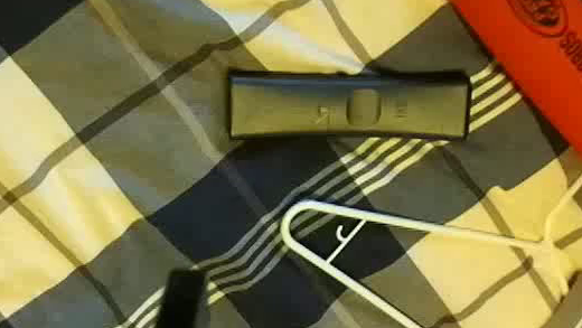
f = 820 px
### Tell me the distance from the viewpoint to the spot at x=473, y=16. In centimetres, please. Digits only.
62.8

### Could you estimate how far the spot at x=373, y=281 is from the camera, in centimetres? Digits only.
69.3

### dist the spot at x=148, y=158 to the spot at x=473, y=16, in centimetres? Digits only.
27.0

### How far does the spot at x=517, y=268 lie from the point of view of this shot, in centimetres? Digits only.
71.2

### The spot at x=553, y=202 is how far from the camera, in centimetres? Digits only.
69.8

